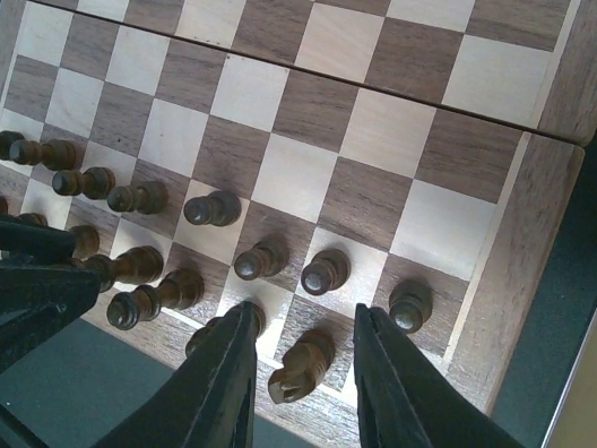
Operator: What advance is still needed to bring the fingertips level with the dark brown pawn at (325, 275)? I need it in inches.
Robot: The dark brown pawn at (325, 275) is 2 inches ahead.
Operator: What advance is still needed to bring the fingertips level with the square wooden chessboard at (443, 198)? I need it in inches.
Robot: The square wooden chessboard at (443, 198) is 3 inches ahead.
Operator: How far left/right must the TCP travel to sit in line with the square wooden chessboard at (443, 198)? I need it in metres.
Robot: Just about 0.05 metres to the right.
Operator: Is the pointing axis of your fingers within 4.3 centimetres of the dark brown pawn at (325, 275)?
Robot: yes
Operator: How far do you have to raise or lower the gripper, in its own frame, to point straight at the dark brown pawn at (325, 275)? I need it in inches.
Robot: The gripper's vertical error to the dark brown pawn at (325, 275), expressed in its own frame, is 1 inch down.
